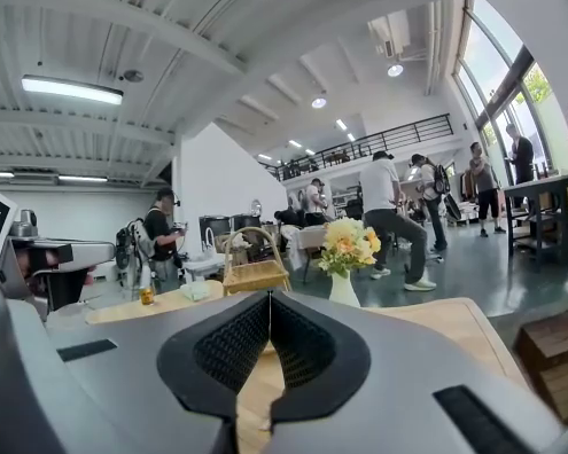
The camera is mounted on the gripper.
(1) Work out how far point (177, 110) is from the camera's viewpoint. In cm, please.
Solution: approx. 185.6 cm
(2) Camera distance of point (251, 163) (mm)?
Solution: approx. 4207 mm
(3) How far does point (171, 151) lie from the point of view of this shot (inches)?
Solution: approx. 99.7 in
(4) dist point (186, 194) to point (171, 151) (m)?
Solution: approx. 1.083 m
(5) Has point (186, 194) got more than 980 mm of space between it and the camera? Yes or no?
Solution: yes
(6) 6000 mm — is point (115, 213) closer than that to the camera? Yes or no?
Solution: yes
